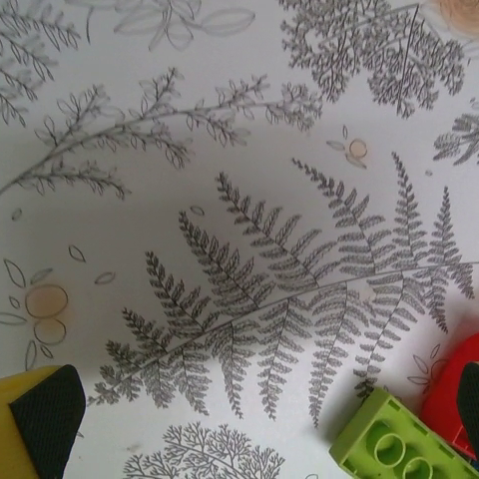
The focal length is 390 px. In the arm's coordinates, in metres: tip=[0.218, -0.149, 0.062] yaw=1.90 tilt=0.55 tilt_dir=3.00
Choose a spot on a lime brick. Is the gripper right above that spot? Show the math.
Lime brick: pixel (388, 451)
Spot straight below the gripper: (231, 338)
Error right in the image ≈ 0.055 m
Error up in the image ≈ -0.043 m
Image right, in the arm's axes = (cos(yaw), sin(yaw)) = (cos(1.90), sin(1.90)) = (-0.323, 0.946)
Image up, in the arm's axes = (-sin(yaw), cos(yaw)) = (-0.946, -0.323)
Move = error right × image right + error up × image up = 0.055 × (-0.323, 0.946) + (-0.043) × (-0.946, -0.323) = (0.023, 0.066) m
Goal = tip + move = (0.218, -0.149) + (0.023, 0.066) = (0.241, -0.083) m
Length of the move = √(0.023² + 0.066²) = 0.070 m
Lined up (within 0.02 m)? 0.070 ≥ 0.02, so no
